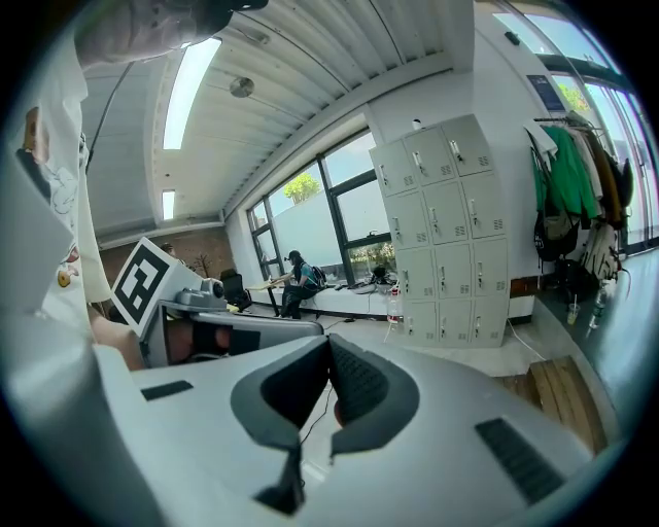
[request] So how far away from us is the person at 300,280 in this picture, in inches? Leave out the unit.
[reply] 98.5
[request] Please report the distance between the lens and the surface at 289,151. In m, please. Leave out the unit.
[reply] 2.110
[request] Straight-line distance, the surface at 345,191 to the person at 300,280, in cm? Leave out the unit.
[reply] 155.1
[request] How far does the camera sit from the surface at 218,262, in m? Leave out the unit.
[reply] 3.980
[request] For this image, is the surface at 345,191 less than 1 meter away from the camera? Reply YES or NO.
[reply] NO
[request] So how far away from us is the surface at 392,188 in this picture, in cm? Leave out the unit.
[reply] 114.8
